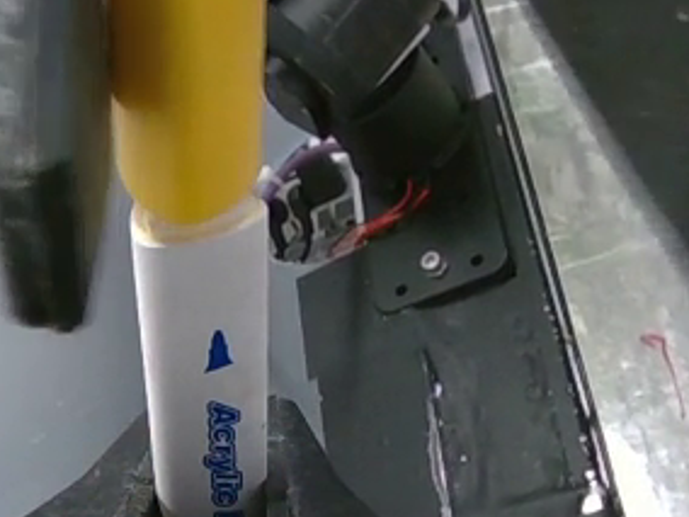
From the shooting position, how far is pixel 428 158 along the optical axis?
493 mm

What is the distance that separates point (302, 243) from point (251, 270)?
1.435 ft

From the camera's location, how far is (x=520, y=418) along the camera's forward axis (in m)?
0.413

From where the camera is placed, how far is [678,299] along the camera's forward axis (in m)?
0.410

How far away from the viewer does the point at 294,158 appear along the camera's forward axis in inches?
22.13

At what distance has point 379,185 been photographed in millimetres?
505

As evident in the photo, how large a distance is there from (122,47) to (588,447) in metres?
0.356

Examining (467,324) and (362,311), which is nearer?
(467,324)

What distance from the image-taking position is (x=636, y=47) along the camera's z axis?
0.067 m

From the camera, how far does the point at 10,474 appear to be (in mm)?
565

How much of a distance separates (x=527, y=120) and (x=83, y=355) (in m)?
0.301

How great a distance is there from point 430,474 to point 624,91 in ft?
1.197

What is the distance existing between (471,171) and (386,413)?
0.133m

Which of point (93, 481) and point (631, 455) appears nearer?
point (93, 481)

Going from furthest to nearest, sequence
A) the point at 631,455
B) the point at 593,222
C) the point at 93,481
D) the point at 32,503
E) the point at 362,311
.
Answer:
1. the point at 32,503
2. the point at 362,311
3. the point at 593,222
4. the point at 631,455
5. the point at 93,481

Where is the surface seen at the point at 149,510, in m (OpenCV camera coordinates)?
(-0.020, 0.026, 0.097)

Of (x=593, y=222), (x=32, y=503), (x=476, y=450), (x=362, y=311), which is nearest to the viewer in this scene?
(x=476, y=450)

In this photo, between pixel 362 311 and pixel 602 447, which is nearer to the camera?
pixel 602 447

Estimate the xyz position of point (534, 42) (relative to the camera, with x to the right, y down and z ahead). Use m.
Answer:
(0.101, -0.116, 0.529)

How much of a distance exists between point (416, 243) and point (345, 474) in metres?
0.122

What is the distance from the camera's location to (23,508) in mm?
544

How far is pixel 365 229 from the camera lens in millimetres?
504

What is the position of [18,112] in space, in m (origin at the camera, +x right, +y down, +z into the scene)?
(-0.017, -0.007, 0.047)
